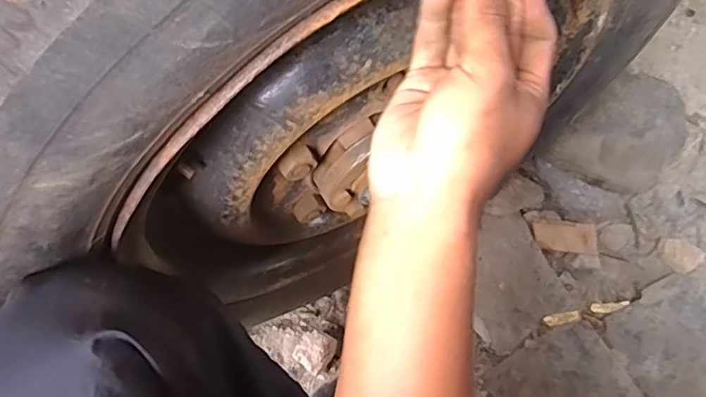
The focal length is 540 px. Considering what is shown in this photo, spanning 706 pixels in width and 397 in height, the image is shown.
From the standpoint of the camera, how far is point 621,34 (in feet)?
1.607

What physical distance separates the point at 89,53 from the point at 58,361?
146mm

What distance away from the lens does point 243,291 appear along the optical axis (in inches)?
22.99

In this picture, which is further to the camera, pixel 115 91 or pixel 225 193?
pixel 225 193

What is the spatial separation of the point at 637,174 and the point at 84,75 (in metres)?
0.783

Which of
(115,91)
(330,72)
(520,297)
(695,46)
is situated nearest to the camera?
(115,91)

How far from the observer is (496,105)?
260mm

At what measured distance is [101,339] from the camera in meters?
0.255

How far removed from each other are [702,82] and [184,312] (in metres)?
1.003

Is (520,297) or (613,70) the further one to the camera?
(520,297)

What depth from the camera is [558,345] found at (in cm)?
76.2

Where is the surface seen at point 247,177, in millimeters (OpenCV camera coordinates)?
(-74, -15, 381)

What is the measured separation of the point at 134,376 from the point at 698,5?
46.73 inches

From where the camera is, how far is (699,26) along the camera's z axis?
1017mm

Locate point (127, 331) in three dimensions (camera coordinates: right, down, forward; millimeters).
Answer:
(-112, 66, 269)

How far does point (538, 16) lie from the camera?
0.289 m

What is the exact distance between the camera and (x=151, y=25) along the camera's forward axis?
0.630 feet

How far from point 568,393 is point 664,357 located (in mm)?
146

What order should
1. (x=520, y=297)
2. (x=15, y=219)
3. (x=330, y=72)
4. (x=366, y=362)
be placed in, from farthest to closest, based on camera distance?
(x=520, y=297), (x=330, y=72), (x=366, y=362), (x=15, y=219)

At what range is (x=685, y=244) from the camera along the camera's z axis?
2.681ft

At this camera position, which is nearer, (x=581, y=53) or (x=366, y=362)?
(x=366, y=362)

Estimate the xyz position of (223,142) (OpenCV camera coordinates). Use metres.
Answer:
(-0.086, -0.037, 0.362)

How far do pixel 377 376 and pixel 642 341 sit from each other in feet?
2.039
